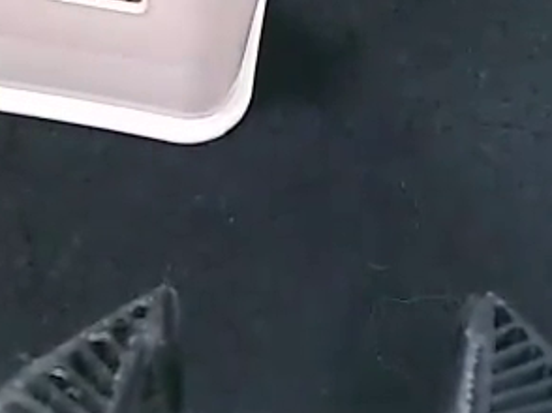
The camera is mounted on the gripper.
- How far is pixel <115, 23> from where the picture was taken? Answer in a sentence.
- Pixel <115, 23> sits 0.181 m from the camera.
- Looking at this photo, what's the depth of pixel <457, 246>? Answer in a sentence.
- Measured from the camera, pixel <457, 246> is 0.220 m away.
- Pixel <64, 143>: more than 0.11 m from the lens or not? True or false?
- True.
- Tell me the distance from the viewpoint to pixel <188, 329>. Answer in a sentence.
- The camera's distance to pixel <188, 329> comes out to 0.204 m.
